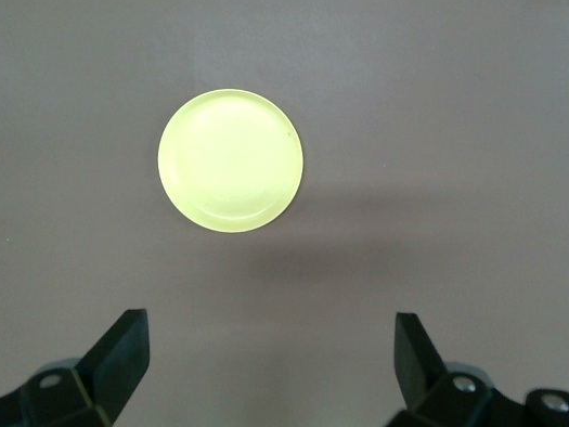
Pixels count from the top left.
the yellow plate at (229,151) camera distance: 55.1 centimeters
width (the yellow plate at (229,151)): 18.7 centimeters
